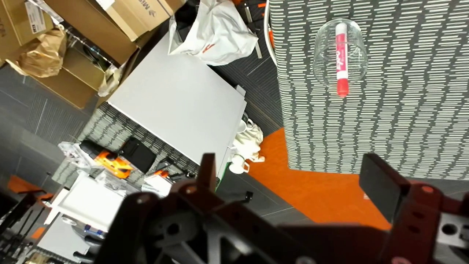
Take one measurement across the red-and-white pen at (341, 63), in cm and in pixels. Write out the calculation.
True size ~ 13.0 cm
Opposite edges: (340, 22), (343, 97)
Size in pixels = sqrt((343 - 340)**2 + (97 - 22)**2) = 75 px
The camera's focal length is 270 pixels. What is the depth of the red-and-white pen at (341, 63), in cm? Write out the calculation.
Depth = focal length * true size / size in pixels = 270 * 13.0 / 75 = 46.8 cm
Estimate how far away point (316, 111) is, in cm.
59.0
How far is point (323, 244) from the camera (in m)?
0.087
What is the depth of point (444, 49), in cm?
44.6
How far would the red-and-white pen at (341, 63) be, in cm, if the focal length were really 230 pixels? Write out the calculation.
Depth = focal length * true size / size in pixels = 230 * 13.0 / 75 = 39.9 cm
